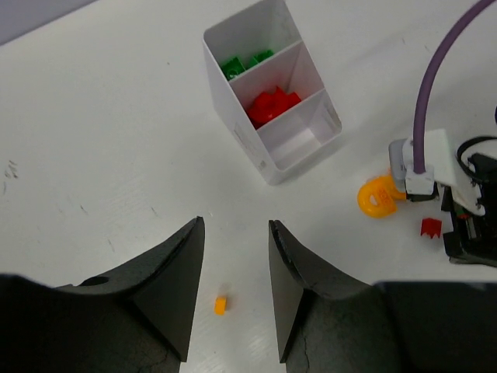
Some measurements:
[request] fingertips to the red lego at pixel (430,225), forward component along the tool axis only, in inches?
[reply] 5.2 in.
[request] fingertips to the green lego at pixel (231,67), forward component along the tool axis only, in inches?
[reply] 9.8 in.
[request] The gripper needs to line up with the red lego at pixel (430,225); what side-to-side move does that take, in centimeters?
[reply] 24.1 cm to the right.
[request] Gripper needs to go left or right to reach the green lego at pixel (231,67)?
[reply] Left.
